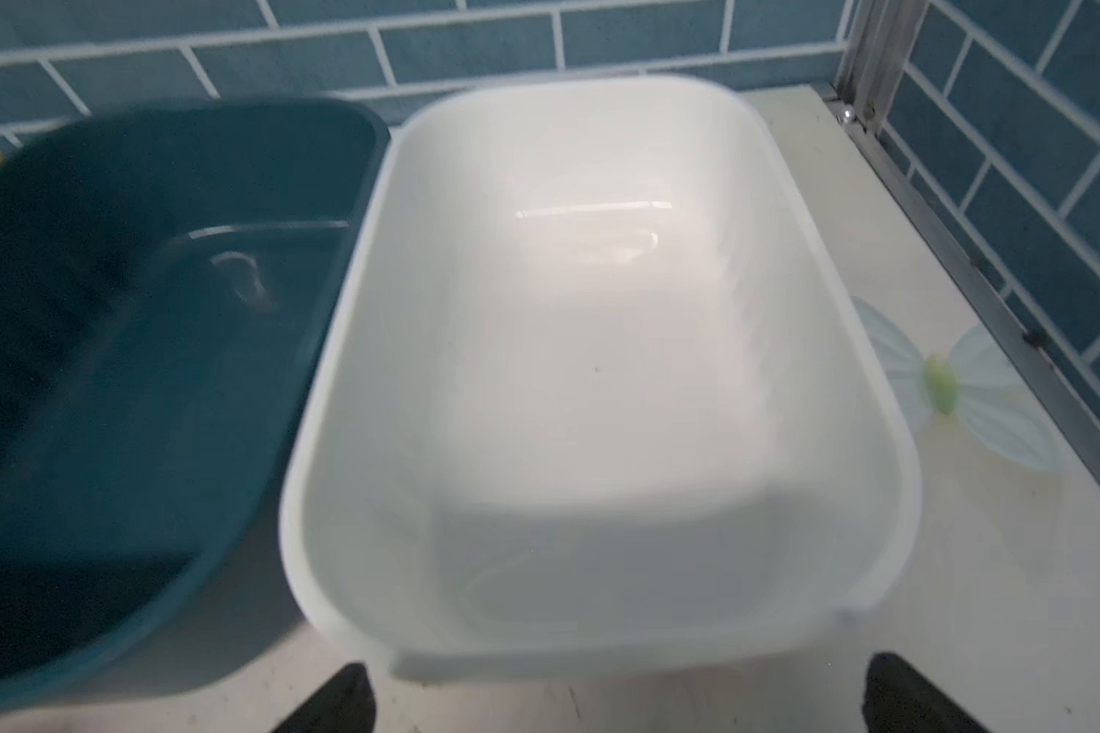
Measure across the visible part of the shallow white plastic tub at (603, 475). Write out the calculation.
True size ≈ 17.3 cm
Edge pixels: (310, 397), (874, 357)
Size in pixels = √((874 − 310)² + (397 − 357)²) = 565 px
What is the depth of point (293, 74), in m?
0.359
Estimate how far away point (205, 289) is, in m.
0.261
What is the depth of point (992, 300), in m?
0.314
